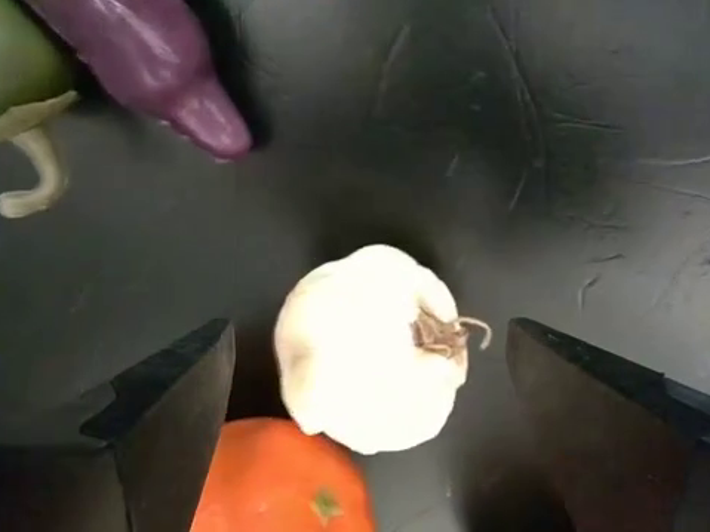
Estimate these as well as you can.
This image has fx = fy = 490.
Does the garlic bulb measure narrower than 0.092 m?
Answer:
Yes.
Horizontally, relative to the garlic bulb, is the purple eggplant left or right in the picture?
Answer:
Left.
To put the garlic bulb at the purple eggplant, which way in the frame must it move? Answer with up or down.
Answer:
Up.
